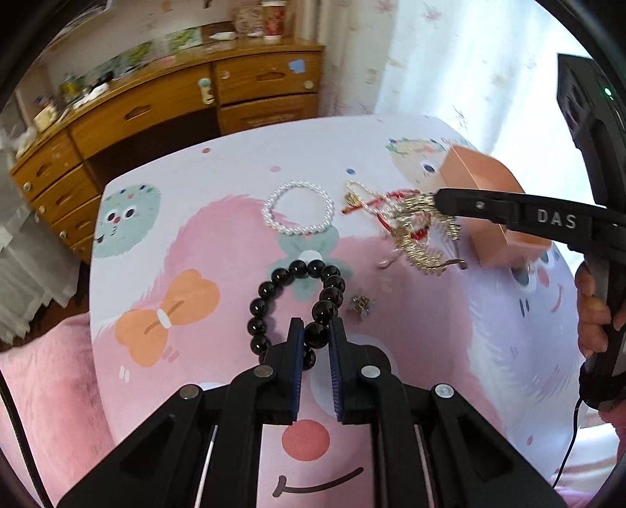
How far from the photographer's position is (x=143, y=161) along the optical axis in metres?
0.623

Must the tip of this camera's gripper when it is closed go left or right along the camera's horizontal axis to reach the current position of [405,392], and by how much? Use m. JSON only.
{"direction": "right", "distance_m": 0.030}

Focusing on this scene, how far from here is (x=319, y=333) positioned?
0.410ft

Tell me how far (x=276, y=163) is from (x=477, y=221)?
0.252 meters

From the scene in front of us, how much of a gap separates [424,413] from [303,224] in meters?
0.196

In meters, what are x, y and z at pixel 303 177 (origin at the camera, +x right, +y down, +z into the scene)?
(-0.010, -0.101, 0.266)

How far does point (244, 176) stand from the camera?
0.262m

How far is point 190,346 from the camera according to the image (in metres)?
0.167

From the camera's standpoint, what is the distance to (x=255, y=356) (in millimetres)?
169

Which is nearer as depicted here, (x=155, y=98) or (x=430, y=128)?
(x=430, y=128)

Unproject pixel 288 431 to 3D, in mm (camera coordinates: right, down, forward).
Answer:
(-17, 120, 143)

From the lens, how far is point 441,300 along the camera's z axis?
0.662 ft

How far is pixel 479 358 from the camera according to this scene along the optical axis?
0.175 metres

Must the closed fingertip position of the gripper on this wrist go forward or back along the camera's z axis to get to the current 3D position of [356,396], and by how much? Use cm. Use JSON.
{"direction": "back", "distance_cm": 6.1}

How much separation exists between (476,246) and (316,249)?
18.9 cm

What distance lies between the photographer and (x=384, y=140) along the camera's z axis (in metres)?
0.327

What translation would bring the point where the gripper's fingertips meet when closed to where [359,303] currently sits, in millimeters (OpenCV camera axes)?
(39, -3, 65)

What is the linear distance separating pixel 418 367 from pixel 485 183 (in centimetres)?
32.7

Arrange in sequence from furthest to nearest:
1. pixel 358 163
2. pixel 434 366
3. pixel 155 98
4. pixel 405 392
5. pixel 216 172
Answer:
pixel 155 98, pixel 358 163, pixel 216 172, pixel 434 366, pixel 405 392

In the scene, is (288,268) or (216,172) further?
(216,172)

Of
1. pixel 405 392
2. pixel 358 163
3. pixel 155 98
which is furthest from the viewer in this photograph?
pixel 155 98

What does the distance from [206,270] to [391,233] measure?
0.594 feet

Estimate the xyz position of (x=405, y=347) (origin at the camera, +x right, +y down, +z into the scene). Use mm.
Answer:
(77, 67, 179)

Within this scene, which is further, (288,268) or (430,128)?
(430,128)

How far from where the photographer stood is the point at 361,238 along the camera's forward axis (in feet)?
0.750

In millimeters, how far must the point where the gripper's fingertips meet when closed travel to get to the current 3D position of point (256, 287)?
82

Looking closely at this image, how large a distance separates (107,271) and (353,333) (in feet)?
0.841
